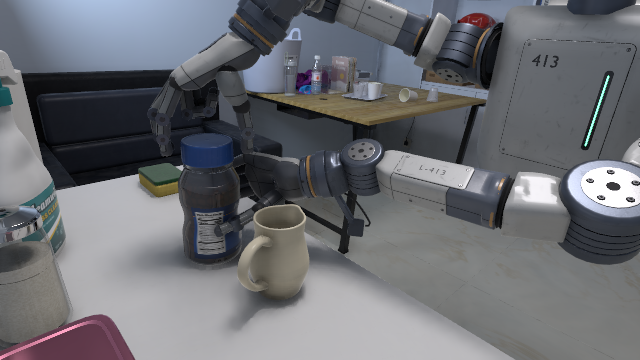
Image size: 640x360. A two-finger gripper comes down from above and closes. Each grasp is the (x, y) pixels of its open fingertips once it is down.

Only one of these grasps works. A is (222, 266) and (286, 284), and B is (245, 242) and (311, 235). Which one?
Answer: B

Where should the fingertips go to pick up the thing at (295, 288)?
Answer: [[248, 238], [309, 244]]

